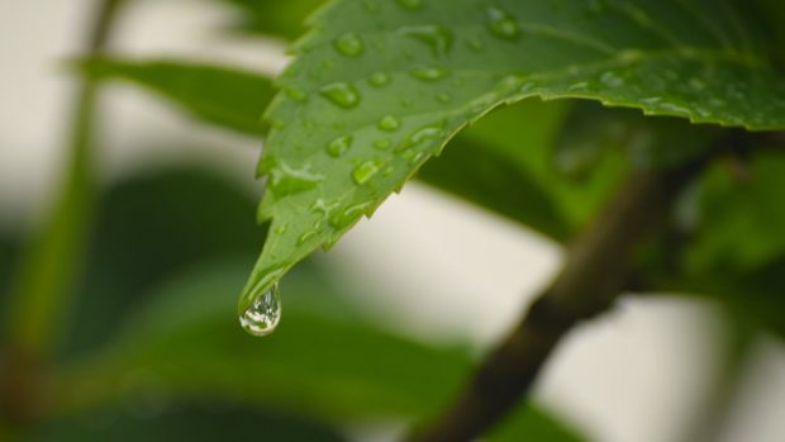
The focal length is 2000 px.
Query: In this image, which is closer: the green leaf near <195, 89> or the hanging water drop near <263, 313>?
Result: The hanging water drop.
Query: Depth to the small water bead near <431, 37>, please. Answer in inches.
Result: Around 8.0 in.
